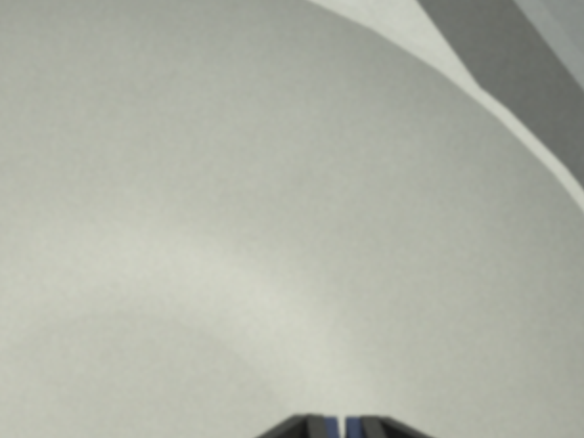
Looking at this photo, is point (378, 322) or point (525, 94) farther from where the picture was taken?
point (525, 94)
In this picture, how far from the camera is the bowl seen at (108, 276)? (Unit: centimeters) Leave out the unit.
17.0
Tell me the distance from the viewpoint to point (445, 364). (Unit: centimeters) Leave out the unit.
17.3
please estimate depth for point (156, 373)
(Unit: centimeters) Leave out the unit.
16.5
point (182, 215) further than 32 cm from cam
No
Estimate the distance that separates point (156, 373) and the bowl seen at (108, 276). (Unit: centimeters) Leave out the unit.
2.0
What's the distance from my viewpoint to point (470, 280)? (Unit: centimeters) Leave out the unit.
17.3
